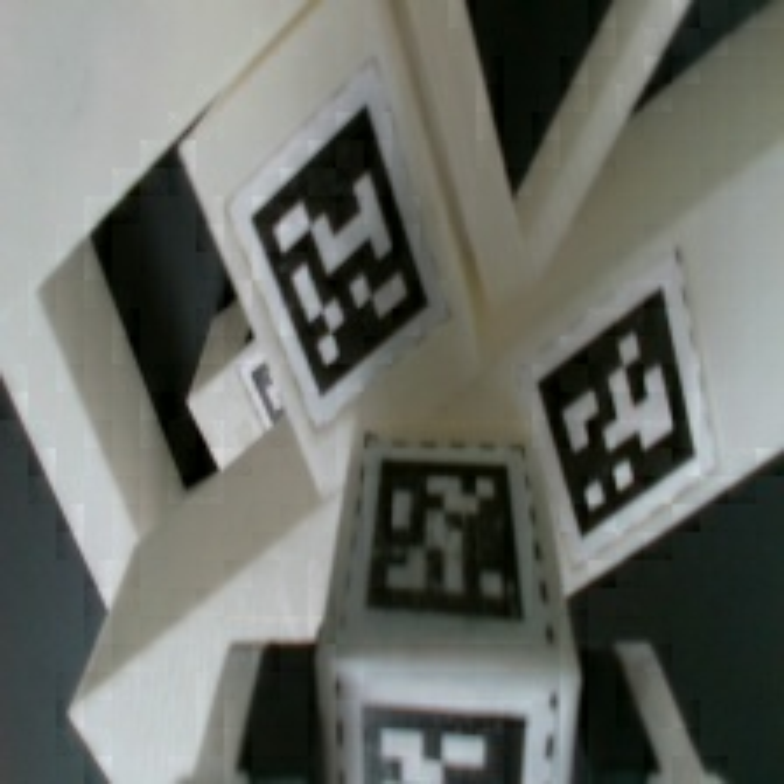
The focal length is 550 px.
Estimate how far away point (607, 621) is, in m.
0.22
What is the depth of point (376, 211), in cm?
8.5
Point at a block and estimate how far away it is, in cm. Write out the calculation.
Pixel: (446, 656)
Endpoints: (330, 610), (565, 610)
Size in the image = 565 - 330 = 235 px
Physical size ≈ 2.8 cm
Distance = focal length × physical size / size in the image = 550 × 2.8 / 235 = 6.6 cm
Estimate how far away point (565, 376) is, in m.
0.09
